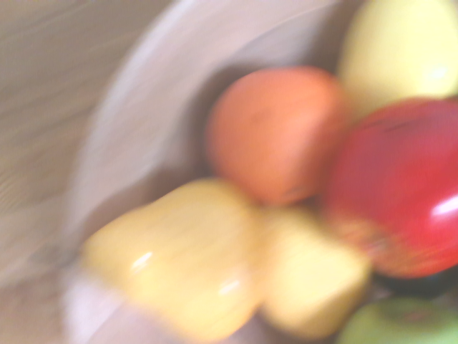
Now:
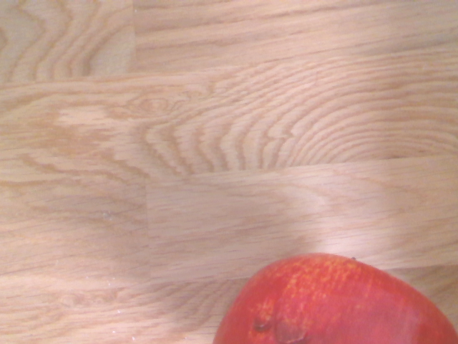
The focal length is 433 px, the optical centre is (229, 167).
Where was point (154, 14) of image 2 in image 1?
out of view
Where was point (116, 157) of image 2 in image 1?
out of view
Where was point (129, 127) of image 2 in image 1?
out of view
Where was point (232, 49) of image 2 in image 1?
out of view
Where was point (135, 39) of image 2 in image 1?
out of view
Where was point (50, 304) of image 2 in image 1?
out of view
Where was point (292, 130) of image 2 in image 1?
out of view
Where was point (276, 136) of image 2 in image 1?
out of view
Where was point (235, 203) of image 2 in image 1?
out of view
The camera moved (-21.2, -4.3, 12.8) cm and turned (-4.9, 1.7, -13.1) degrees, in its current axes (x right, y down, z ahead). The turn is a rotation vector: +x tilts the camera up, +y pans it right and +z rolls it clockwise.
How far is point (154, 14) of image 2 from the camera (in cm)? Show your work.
Same point in image 1: out of view, so can't triangulate
Depth by eye ~ 19.4 cm
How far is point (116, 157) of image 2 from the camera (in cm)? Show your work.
Same point in image 1: out of view, so can't triangulate
Depth by eye ~ 19.2 cm
